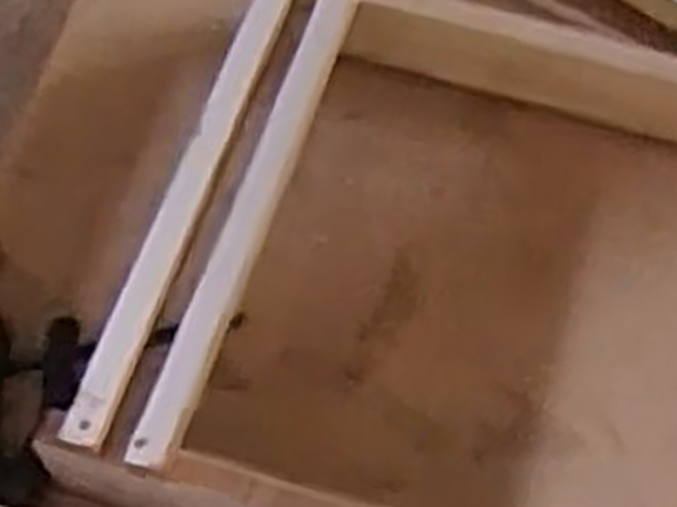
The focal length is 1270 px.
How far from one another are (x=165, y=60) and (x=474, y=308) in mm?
226

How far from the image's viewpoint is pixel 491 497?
59.9cm

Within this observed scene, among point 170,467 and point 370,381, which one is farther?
point 370,381

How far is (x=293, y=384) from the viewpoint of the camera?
62.8cm

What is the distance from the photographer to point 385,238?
0.672m

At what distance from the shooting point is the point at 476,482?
1.976ft

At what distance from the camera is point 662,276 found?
0.649 m

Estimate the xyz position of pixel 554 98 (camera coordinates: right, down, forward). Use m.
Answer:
(0.117, -0.084, 0.686)

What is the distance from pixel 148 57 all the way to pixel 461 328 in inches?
9.38

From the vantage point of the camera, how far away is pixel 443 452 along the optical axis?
2.001ft

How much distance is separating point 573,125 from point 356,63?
0.412ft

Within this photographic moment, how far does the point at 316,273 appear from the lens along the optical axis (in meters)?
0.663

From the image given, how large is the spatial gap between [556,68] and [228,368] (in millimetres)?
230

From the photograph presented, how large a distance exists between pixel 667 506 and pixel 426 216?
0.649 feet

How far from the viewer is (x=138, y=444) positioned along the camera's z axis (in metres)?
0.534

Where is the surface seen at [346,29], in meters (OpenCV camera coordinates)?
(0.005, -0.118, 0.678)

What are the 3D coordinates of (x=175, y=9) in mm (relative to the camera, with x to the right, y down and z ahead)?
(-93, -140, 745)

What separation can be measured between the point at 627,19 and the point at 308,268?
232 millimetres

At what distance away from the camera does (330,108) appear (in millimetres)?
705
